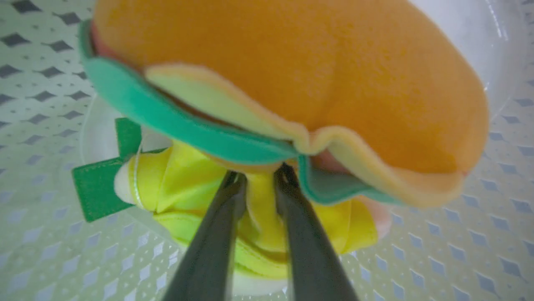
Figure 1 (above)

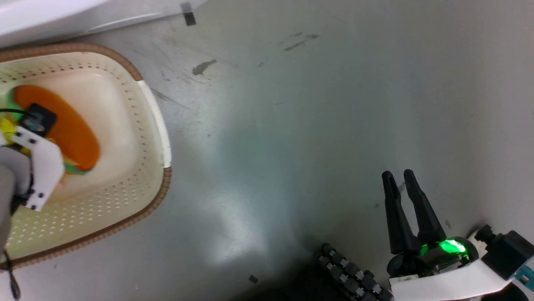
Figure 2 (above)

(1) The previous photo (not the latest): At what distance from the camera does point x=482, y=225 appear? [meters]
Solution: 0.161
